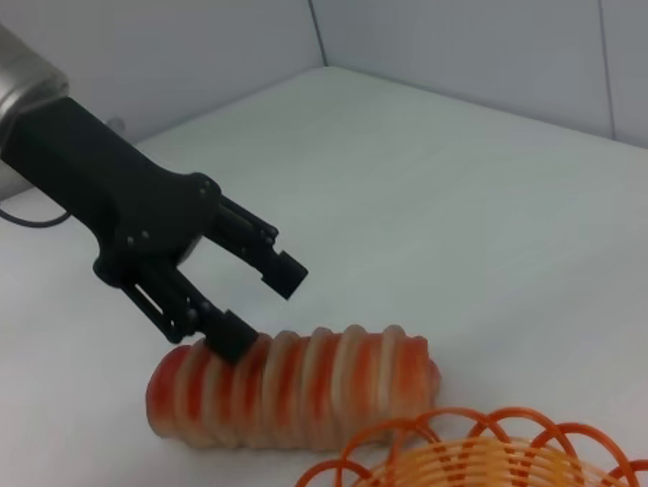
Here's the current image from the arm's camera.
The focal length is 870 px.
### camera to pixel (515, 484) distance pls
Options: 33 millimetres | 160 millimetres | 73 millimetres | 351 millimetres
351 millimetres

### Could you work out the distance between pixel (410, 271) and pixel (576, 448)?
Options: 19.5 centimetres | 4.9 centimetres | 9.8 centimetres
19.5 centimetres

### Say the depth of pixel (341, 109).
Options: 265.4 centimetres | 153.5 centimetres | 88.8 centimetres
88.8 centimetres

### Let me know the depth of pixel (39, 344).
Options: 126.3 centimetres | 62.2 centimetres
62.2 centimetres

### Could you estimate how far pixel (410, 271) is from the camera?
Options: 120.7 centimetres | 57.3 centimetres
57.3 centimetres

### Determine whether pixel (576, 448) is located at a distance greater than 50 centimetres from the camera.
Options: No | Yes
No

